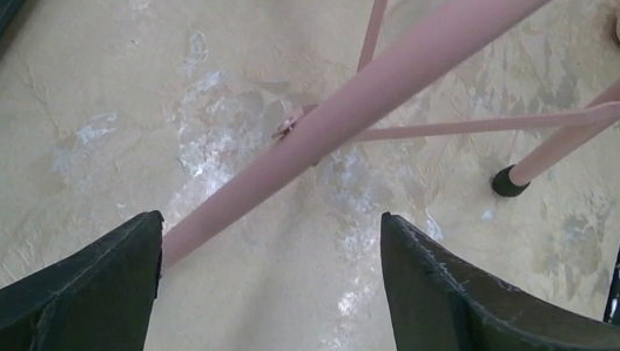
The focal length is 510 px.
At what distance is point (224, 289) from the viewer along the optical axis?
27.7 centimetres

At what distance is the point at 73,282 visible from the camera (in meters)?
0.092

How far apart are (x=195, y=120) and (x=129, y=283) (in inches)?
7.32

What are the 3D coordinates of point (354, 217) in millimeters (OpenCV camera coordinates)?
(27, 25, 313)

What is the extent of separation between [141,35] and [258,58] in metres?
0.073

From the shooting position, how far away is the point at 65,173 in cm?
26.3

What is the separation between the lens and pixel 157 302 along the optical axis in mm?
264

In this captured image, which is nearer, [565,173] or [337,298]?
[337,298]

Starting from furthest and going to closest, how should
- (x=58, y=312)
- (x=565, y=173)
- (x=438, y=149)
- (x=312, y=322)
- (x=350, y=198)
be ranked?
(x=565, y=173) → (x=438, y=149) → (x=350, y=198) → (x=312, y=322) → (x=58, y=312)

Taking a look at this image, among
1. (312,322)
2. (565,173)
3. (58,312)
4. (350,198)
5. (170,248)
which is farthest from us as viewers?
(565,173)

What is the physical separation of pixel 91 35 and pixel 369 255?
20.9cm

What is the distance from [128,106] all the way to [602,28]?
15.73 inches

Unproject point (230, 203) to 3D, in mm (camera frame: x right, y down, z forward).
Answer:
(-28, 10, 176)

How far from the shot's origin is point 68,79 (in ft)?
0.901

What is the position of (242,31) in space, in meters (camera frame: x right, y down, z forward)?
(-0.044, -0.093, 0.318)

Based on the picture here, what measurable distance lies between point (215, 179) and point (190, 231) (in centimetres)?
9.4

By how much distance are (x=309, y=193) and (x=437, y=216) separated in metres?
0.089

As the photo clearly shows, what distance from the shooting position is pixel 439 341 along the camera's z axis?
0.094m

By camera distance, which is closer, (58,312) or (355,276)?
(58,312)

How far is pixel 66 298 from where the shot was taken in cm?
8.6

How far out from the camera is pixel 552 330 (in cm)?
6.9

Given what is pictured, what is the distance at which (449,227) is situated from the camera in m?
0.334

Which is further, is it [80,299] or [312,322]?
[312,322]
